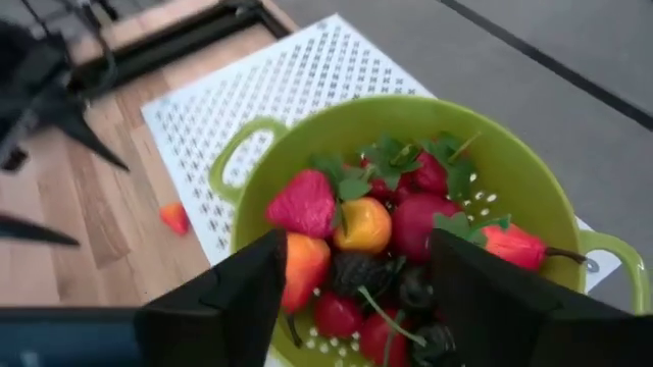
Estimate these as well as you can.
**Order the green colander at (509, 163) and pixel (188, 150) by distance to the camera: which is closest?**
green colander at (509, 163)

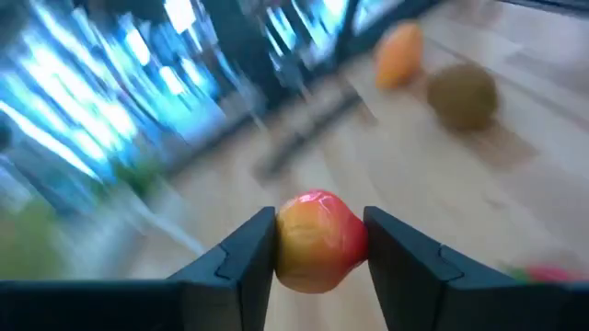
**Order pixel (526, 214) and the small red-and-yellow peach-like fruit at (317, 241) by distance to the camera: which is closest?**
small red-and-yellow peach-like fruit at (317, 241)

